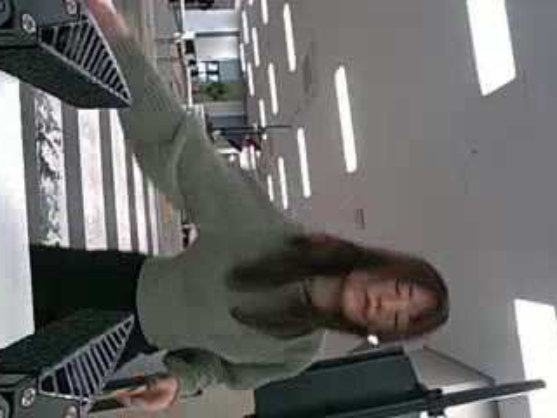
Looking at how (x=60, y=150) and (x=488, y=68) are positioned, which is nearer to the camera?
(x=488, y=68)

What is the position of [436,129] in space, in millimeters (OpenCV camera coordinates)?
(1149, -579, 2782)

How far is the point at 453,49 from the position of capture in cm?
248.5

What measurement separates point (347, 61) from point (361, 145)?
1.037 meters

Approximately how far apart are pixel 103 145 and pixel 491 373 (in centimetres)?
374.2

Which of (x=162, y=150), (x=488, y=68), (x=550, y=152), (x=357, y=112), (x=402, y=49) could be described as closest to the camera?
(x=162, y=150)

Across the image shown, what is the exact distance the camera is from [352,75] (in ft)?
14.126

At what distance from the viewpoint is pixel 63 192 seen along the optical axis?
2.655m

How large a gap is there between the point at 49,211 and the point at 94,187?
0.972 meters

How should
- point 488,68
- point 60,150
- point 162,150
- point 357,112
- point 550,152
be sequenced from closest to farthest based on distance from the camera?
point 162,150 → point 550,152 → point 488,68 → point 60,150 → point 357,112

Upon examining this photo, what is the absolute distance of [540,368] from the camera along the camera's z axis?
78.77 inches

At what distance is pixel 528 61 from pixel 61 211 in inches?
116.31

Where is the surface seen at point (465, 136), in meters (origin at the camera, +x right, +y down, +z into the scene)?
(1.199, -0.464, 2.447)

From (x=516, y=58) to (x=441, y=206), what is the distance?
112.8 cm

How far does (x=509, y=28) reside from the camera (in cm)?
199.9

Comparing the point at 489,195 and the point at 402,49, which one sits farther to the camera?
the point at 402,49

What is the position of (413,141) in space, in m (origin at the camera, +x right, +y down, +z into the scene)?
(1.103, -0.550, 3.120)

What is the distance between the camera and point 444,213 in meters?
2.762

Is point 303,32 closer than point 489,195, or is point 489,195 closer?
point 489,195

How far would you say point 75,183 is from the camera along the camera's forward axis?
289.3 cm

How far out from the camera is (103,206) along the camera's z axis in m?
3.533

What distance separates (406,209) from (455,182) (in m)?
0.764

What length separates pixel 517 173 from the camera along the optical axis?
2.048 m
